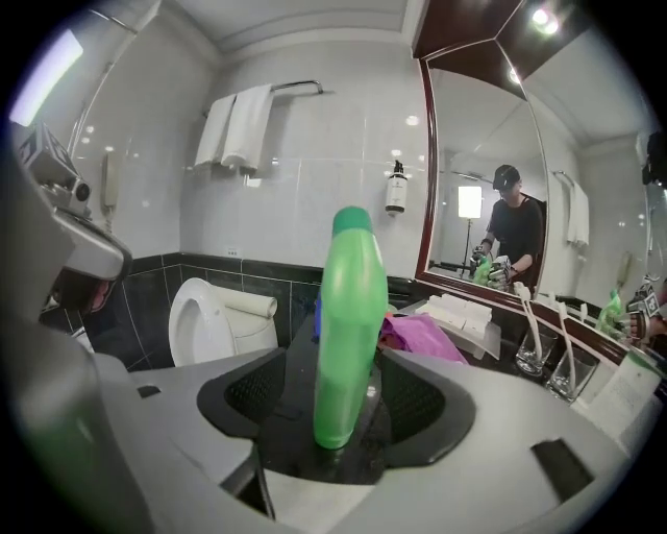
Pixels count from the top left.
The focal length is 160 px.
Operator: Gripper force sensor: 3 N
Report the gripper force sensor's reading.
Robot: The gripper force sensor reads 3 N.
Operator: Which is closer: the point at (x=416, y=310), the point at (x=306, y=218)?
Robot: the point at (x=416, y=310)
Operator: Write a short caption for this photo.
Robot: A gripper's wide-angle view of a bathroom counter, with a person reflected in the mirror.
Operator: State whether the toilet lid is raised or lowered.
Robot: The toilet lid is raised.
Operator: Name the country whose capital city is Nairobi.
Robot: Nairobi is the capital of Kenya.
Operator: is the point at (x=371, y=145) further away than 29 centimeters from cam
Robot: yes
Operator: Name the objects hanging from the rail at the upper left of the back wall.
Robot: They are white towels.
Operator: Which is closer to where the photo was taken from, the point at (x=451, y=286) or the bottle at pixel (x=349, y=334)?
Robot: the bottle at pixel (x=349, y=334)
